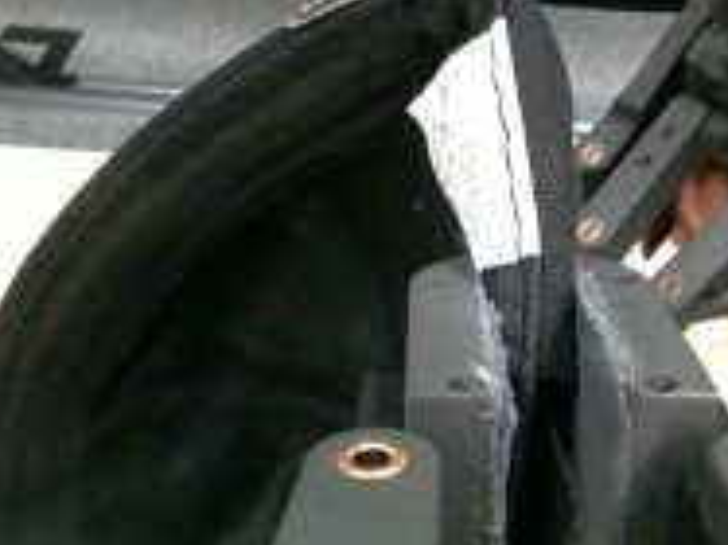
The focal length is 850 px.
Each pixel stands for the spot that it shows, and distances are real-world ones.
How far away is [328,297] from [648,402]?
0.095 metres

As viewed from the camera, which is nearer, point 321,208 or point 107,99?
point 321,208

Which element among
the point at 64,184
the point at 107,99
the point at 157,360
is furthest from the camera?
the point at 107,99

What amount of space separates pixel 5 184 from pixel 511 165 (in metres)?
0.398

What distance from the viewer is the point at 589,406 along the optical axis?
0.089 m

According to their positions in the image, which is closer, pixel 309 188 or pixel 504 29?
pixel 504 29

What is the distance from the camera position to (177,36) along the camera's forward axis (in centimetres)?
167.5

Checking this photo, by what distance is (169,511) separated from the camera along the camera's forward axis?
6.83 inches

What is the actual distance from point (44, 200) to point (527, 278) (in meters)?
0.384

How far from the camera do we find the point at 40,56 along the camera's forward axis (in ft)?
5.382

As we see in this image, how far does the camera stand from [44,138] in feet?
4.998

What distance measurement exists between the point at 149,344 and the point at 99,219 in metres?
0.042

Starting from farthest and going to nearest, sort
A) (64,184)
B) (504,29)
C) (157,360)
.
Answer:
(64,184), (157,360), (504,29)

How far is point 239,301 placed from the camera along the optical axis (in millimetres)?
166

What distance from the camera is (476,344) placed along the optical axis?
0.283ft

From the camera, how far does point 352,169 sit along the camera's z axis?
0.467 feet

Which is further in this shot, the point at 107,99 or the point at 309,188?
the point at 107,99

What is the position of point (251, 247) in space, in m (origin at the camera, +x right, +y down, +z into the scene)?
(-0.020, -0.005, 0.158)

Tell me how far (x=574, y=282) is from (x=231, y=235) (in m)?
0.072

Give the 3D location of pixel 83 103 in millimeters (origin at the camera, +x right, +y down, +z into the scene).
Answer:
(-498, -304, 1572)

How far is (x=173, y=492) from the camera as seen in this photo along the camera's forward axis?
174 millimetres

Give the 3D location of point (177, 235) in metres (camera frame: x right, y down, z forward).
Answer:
(-0.029, -0.006, 0.139)

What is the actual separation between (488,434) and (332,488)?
1.7cm
